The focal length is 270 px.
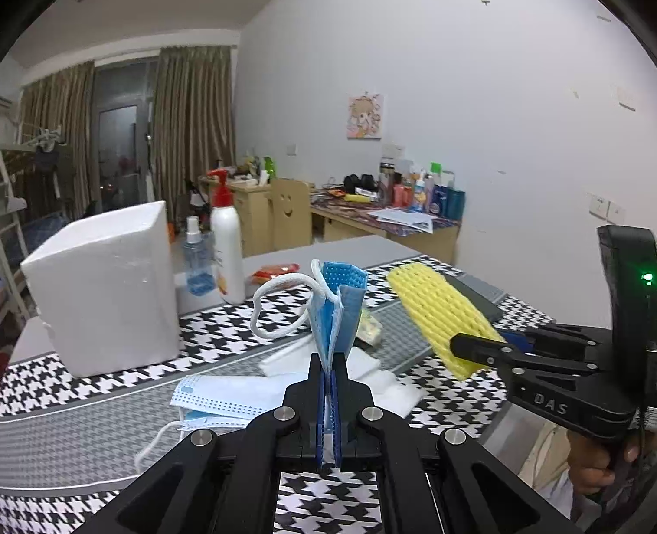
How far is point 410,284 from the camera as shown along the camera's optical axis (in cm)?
21.9

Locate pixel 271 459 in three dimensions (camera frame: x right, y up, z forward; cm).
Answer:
(-1.5, -5.0, 5.6)

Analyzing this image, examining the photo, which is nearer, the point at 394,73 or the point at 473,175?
the point at 473,175

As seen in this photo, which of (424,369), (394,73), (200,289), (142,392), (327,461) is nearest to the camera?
(327,461)

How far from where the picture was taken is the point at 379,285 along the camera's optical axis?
1.562 feet

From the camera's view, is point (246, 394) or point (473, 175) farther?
point (473, 175)

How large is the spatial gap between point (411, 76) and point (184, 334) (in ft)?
5.170

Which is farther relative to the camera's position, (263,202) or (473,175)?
(263,202)

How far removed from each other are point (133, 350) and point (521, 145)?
1.374 metres

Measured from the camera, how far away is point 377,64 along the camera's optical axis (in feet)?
4.247

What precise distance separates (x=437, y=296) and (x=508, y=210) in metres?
1.087

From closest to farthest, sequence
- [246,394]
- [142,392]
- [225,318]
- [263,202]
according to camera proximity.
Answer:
1. [246,394]
2. [142,392]
3. [225,318]
4. [263,202]

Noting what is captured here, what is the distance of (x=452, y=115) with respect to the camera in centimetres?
106.6

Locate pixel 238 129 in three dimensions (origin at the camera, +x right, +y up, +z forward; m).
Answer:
(-1.219, 1.908, 3.183)

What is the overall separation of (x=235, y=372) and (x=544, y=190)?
1236mm

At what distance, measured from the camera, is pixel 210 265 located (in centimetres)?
41.8

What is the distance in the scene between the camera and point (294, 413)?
0.244 ft

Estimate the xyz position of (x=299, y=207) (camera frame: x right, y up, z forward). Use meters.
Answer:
(-0.130, 0.275, 1.199)

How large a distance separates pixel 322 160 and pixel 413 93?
91.4cm

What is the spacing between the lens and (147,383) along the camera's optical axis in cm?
22.6

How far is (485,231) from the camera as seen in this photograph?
109.4 centimetres

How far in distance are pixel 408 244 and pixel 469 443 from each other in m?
0.876

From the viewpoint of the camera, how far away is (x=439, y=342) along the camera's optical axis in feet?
0.614
